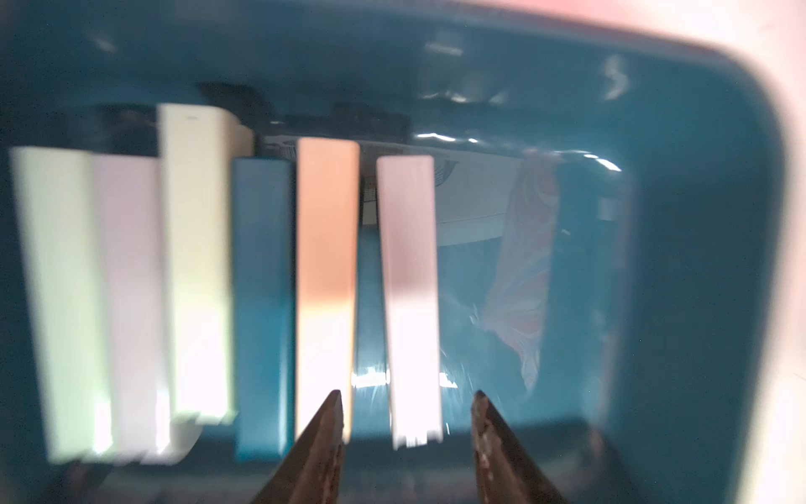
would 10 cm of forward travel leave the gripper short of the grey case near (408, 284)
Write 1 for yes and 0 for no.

0

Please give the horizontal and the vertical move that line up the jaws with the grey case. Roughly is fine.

right 0 cm, up 1 cm

